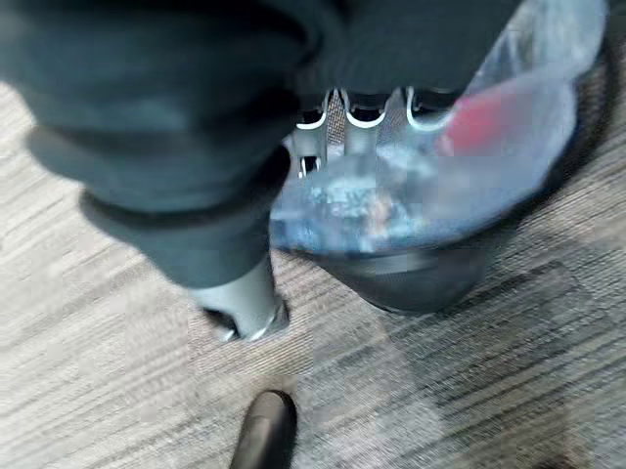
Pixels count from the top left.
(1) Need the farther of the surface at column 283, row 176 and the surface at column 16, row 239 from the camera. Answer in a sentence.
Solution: Of the pair the surface at column 283, row 176 and the surface at column 16, row 239, the one farther out is the surface at column 16, row 239.
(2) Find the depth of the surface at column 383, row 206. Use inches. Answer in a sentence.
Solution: The surface at column 383, row 206 is at a depth of 6.1 inches.
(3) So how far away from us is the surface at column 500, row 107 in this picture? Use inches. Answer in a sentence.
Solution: The surface at column 500, row 107 lies at roughly 6.3 inches from the camera.
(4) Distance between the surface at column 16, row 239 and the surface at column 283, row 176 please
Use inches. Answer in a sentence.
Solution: Measured in 3D, the distance from the surface at column 16, row 239 to the surface at column 283, row 176 is 30.3 inches.
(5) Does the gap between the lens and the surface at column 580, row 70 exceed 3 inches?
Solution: Yes
